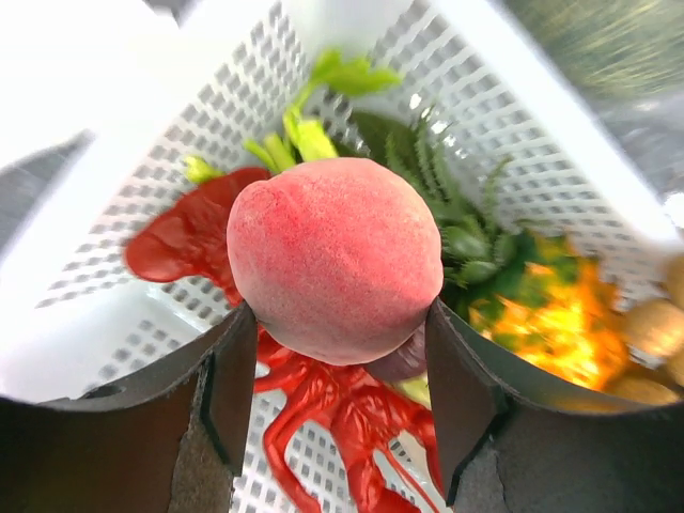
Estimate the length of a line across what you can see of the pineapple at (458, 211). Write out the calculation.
Physical span ≈ 19.2 cm
Opposite edges: (369, 113), (609, 378)
Apparent span = √((609 − 369)² + (378 − 113)²) = 358 px
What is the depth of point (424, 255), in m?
0.128
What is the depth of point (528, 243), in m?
0.221
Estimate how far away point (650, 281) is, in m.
0.195
